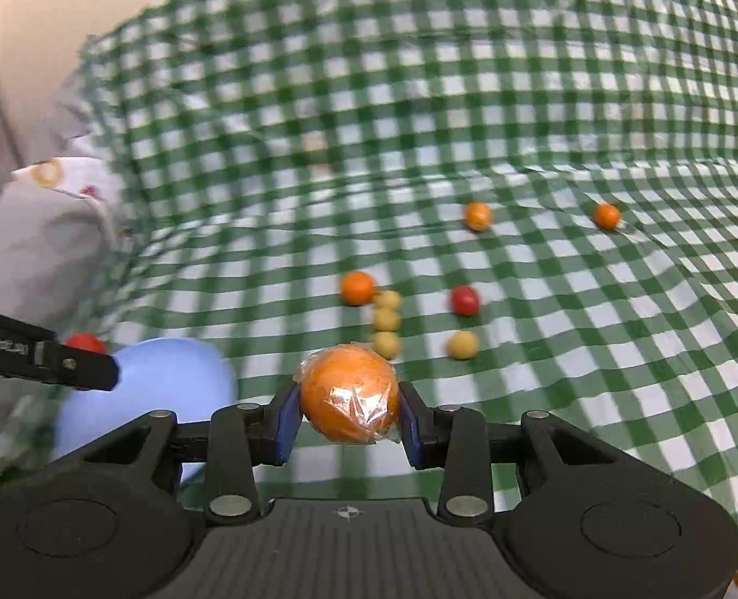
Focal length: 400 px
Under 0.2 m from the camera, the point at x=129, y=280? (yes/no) no
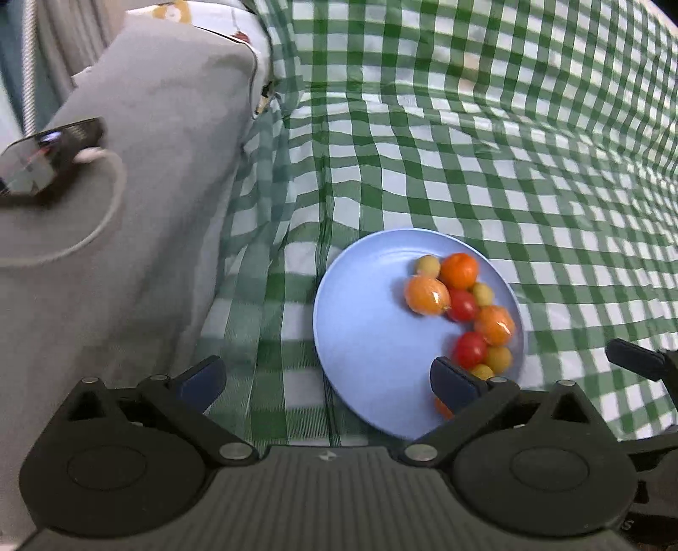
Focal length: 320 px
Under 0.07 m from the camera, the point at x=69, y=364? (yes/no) no
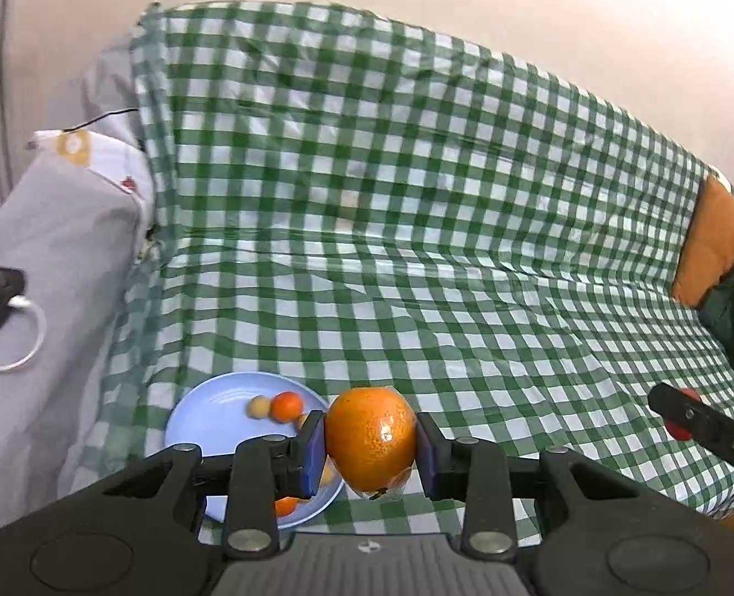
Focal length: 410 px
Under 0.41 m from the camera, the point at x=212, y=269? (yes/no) no
